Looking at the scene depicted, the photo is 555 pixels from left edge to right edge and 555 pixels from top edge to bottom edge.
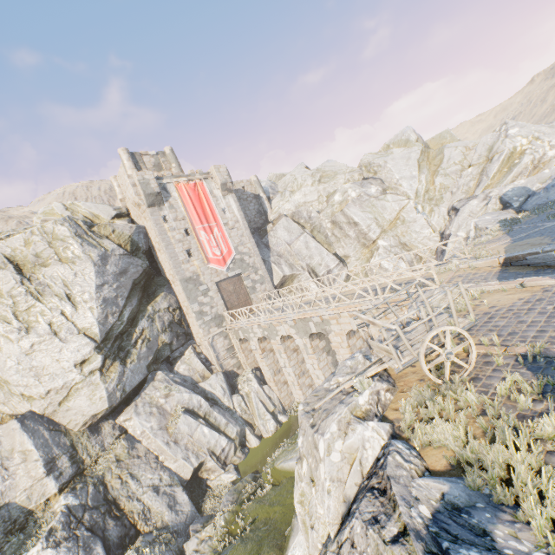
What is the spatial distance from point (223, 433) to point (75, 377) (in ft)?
34.3

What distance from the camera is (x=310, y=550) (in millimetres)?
4641

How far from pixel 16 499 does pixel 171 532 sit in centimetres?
803

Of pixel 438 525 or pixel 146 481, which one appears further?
pixel 146 481

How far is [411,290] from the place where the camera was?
38.6ft

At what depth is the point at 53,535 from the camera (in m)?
13.2

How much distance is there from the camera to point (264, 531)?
41.0ft

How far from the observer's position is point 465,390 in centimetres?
521

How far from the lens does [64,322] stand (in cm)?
1816

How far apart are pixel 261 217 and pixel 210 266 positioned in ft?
38.8

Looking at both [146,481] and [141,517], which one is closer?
[141,517]

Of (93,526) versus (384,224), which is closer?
(93,526)

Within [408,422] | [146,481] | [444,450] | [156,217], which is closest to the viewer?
[444,450]

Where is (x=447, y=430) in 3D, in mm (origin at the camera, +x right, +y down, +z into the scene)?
(2666, 2407, 4363)

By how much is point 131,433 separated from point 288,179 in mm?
32765

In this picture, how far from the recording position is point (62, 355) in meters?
17.6

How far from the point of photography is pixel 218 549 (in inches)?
508

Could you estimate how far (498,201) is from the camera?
75.4 feet

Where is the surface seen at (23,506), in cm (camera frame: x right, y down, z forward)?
(-1287, 1164, 1408)

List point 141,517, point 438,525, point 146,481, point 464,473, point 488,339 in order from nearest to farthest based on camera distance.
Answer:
point 438,525
point 464,473
point 488,339
point 141,517
point 146,481

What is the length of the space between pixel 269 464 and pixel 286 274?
1767cm

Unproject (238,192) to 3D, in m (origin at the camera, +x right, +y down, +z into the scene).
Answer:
(-4.67, -10.11, 32.84)

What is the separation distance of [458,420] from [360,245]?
1101 inches
